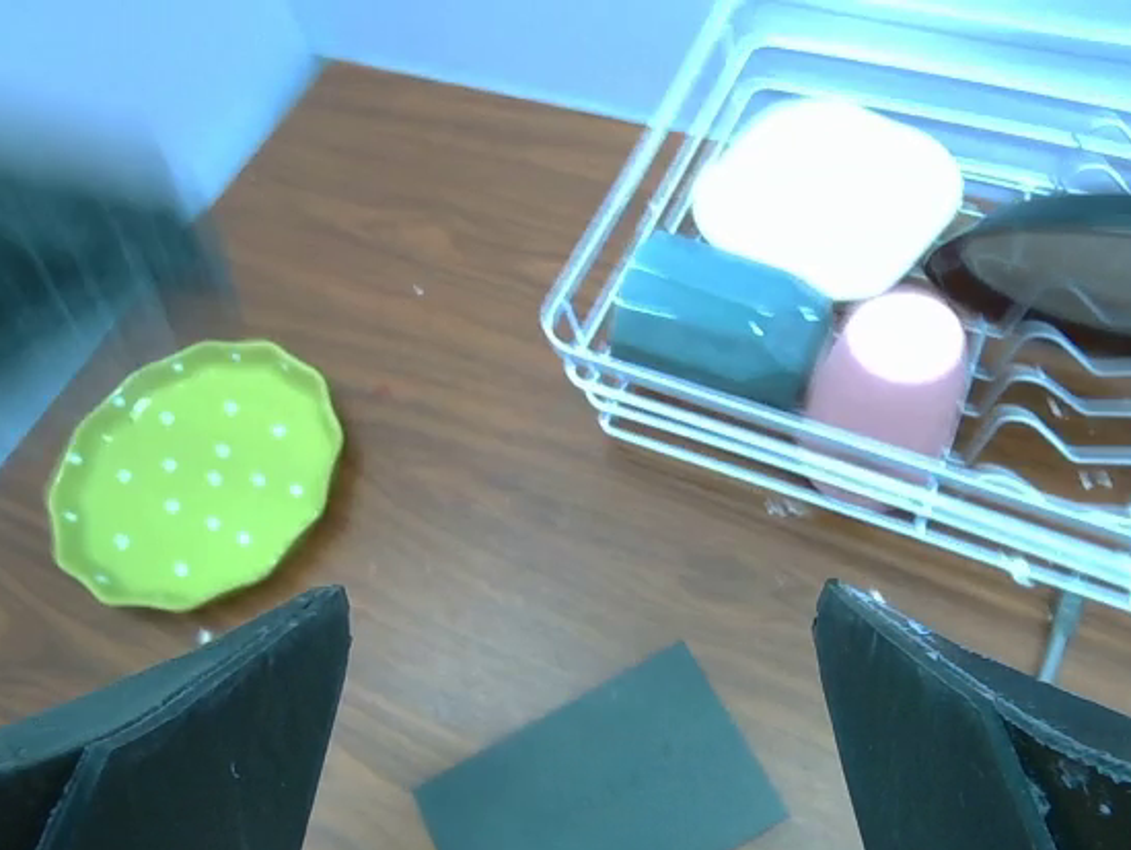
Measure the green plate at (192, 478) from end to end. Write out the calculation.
Actual size ≈ 19.1 cm
Edges: (87, 585), (307, 365)
Apparent size = √((307 − 87)² + (585 − 365)²) = 311 px
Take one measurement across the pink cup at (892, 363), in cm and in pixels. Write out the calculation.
Actual size ≈ 6.3 cm
Edges: (831, 343), (964, 386)
Apparent size = √((964 − 831)² + (386 − 343)²) = 140 px
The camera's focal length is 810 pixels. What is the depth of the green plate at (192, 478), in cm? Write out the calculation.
Distance from the camera = focal length × actual size / apparent size = 810 × 19.1 / 311 = 49.7 cm
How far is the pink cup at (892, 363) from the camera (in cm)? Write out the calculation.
Distance from the camera = focal length × actual size / apparent size = 810 × 6.3 / 140 = 36.5 cm
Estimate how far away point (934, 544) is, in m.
0.453
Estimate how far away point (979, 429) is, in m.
0.471
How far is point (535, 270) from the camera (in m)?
0.575
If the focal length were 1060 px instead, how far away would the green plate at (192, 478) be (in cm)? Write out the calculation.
Distance from the camera = focal length × actual size / apparent size = 1060 × 19.1 / 311 = 65.1 cm
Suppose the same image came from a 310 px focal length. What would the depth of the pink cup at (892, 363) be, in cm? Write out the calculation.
Distance from the camera = focal length × actual size / apparent size = 310 × 6.3 / 140 = 13.9 cm
